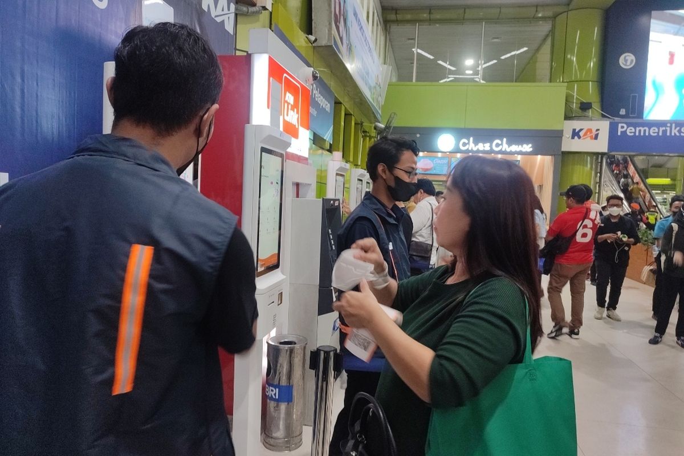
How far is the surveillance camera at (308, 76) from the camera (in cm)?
387.3
